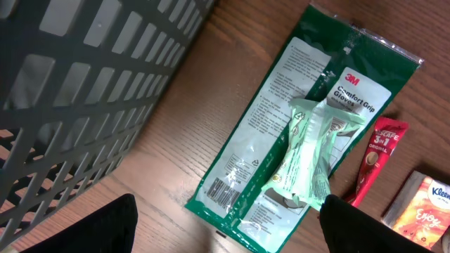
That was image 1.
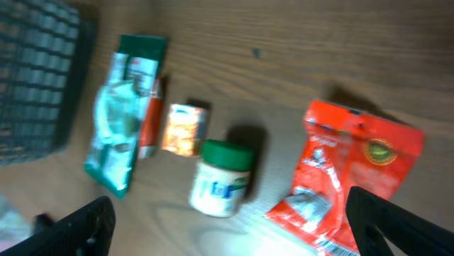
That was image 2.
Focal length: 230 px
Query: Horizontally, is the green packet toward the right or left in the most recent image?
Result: Left.
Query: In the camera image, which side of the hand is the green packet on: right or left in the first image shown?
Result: Right.
